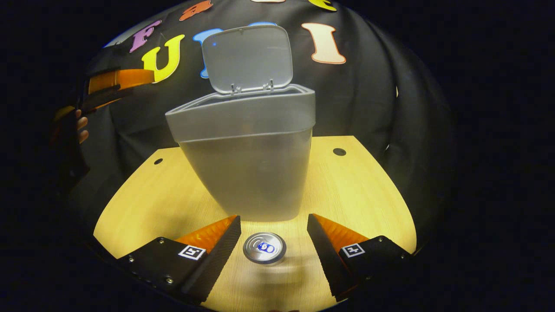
depth of the spot at pixel x=175, y=156
A. 20.2 inches B. 67.4 inches C. 11.0 inches D. 36.9 inches
A.
How far away from the viewer does the spot at pixel x=167, y=208 sit?
A. 19.1 inches B. 33.3 inches C. 11.0 inches
C.
Could you estimate how far the spot at pixel x=244, y=79 is from the camera?
A. 10.1 inches B. 6.3 inches
A.
When you look at this picture and think about how far things are from the camera, which would you say is nearer, the spot at pixel x=187, y=106 or the spot at pixel x=367, y=128?
A. the spot at pixel x=367, y=128 B. the spot at pixel x=187, y=106
B.
The spot at pixel x=387, y=138 nearer to the lens than the spot at pixel x=281, y=163?
A. No B. Yes
A.
